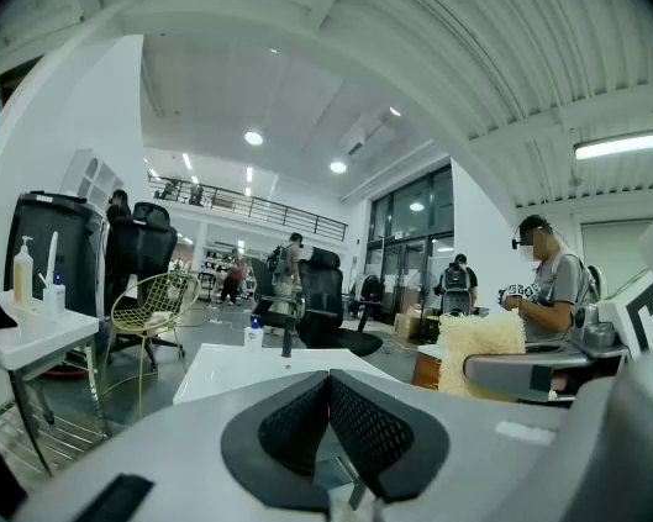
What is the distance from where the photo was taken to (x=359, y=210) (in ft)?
23.360

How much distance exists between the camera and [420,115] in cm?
137.1

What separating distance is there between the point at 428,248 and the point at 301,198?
505.1 centimetres

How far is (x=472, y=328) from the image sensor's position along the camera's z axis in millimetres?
133

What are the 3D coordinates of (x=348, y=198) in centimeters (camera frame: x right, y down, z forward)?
(88.7, -255.4, 736.6)

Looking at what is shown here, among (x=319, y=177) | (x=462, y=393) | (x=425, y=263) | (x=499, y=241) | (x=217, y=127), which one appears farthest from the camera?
(x=319, y=177)

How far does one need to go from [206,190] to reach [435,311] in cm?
799.1

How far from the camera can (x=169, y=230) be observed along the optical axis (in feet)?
3.519

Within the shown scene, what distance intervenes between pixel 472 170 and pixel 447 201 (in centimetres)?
281.7

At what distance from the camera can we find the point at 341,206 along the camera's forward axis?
773.9cm

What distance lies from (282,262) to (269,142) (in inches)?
229.84

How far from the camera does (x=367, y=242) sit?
21.884ft

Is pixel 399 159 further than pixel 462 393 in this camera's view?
Yes

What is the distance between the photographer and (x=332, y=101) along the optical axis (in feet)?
14.350

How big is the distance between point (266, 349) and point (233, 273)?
4362 mm

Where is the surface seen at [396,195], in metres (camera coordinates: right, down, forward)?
(2.371, -2.251, 5.993)

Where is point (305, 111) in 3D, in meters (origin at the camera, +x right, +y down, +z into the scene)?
(-0.632, -4.466, 4.804)

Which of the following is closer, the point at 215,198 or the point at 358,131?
the point at 358,131

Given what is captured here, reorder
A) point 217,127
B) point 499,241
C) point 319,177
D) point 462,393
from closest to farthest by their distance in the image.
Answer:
point 462,393, point 499,241, point 217,127, point 319,177

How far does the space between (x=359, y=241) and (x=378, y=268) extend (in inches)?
52.29

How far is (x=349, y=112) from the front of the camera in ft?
15.118

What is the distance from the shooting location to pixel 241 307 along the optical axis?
13.646 ft
